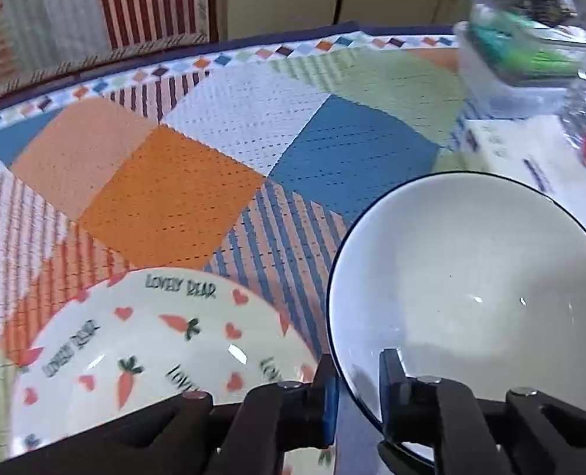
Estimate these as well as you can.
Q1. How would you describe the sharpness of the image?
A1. Somewhat soft and slightly blurry.

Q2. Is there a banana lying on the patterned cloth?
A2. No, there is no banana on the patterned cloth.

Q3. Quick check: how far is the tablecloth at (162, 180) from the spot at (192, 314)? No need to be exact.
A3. That's roughly 140 mm.

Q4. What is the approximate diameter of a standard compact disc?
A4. A standard compact disc is approximately 12 centimetres in diameter.

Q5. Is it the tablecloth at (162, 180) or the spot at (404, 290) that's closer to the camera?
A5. The closer one is the spot at (404, 290).

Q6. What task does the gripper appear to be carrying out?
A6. Handling dishes on a table.

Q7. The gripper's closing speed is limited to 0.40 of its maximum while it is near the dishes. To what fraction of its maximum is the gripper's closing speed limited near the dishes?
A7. The closing speed is limited to 0.40 of its maximum.

